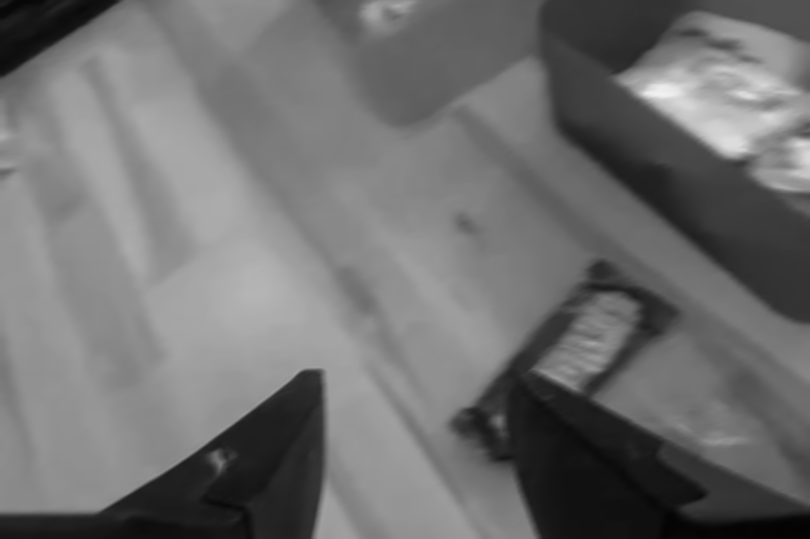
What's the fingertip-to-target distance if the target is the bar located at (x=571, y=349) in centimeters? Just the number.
14
